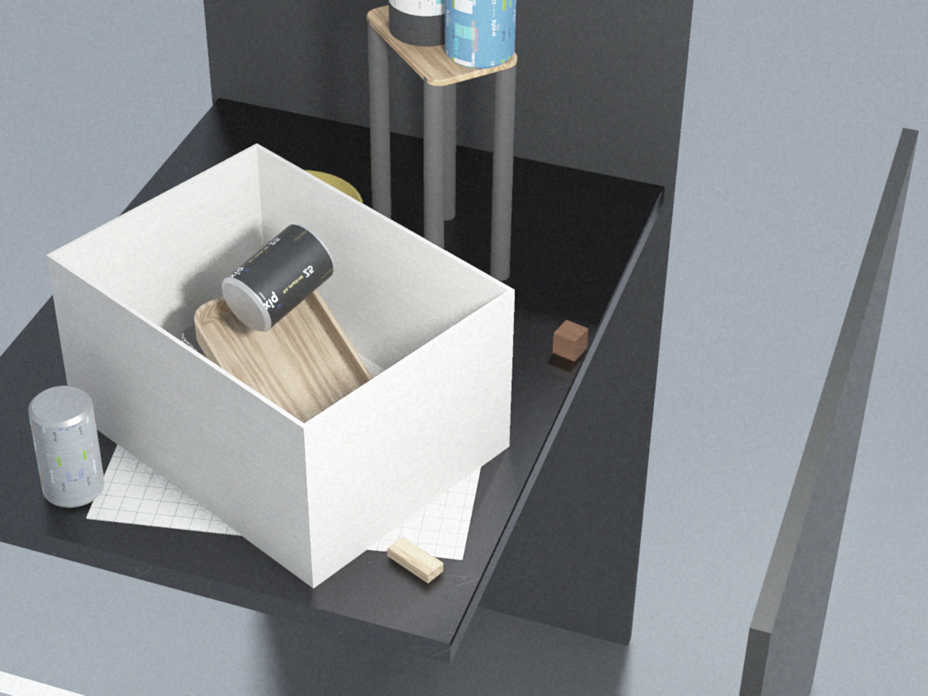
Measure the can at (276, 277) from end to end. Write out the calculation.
True span ≈ 12.6 cm
Edges: (234, 314), (321, 240)
Span in the image = √((321 - 234)² + (314 - 240)²) = 114 px
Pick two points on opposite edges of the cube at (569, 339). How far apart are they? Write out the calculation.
True span ≈ 4.2 cm
Edges: (563, 357), (576, 324)
Span in the image = √((576 - 563)² + (357 - 324)²) = 35 px
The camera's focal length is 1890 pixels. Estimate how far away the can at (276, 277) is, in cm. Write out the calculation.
Depth = focal length × true span / span in the image = 1890 × 12.6 / 114 = 208.9 cm
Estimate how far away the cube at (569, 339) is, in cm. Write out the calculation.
Depth = focal length × true span / span in the image = 1890 × 4.2 / 35 = 226.8 cm
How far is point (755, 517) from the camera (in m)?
3.317
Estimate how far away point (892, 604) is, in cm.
316.1
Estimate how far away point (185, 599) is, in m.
3.153
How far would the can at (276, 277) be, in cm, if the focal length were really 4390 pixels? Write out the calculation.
Depth = focal length × true span / span in the image = 4390 × 12.6 / 114 = 485.2 cm
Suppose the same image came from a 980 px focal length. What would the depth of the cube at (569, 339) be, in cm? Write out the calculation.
Depth = focal length × true span / span in the image = 980 × 4.2 / 35 = 117.6 cm
